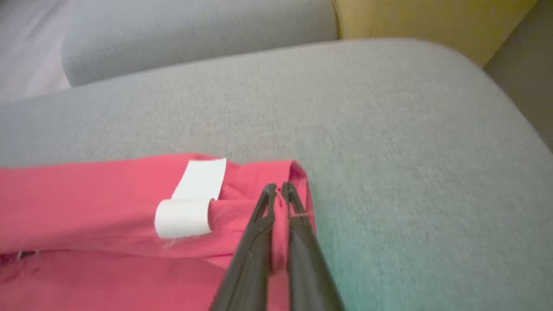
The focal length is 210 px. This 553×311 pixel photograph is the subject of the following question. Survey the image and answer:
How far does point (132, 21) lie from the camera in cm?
37.0

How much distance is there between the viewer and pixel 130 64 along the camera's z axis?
0.384 m

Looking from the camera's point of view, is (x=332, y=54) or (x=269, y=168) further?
(x=332, y=54)

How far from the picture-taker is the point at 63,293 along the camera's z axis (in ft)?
0.430

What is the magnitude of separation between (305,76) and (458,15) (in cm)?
31.1

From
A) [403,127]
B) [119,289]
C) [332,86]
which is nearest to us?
[119,289]

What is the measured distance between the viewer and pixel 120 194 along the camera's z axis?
140 millimetres

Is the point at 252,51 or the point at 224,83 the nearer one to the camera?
the point at 224,83

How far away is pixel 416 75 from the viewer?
0.221 metres

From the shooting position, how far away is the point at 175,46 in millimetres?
376

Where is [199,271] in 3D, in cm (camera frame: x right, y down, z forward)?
(-4.7, 6.0, 12.9)

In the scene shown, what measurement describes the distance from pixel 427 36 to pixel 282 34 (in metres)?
0.249

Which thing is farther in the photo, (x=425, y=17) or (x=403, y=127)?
(x=425, y=17)

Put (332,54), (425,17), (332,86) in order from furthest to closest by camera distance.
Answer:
(425,17) → (332,54) → (332,86)

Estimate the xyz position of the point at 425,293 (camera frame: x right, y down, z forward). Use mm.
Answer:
(91, 73, 126)

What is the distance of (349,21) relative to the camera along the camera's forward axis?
38.3 cm

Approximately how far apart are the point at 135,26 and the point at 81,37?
0.112 metres

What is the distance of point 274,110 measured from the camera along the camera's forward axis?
203 millimetres

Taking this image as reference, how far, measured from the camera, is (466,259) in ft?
0.439

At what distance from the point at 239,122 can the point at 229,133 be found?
1.5 cm

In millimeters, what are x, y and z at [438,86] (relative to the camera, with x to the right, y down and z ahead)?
(165, -88, 212)

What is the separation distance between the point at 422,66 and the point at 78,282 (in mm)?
360

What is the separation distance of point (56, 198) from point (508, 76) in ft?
2.262
